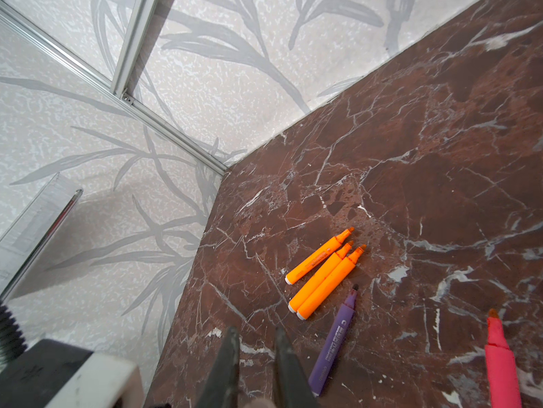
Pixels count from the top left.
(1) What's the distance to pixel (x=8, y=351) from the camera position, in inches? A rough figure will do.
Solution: 4 in
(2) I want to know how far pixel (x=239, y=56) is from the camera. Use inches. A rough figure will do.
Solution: 20 in
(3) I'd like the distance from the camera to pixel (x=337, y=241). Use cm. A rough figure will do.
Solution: 32 cm
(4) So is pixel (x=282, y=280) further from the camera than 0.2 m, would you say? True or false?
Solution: True
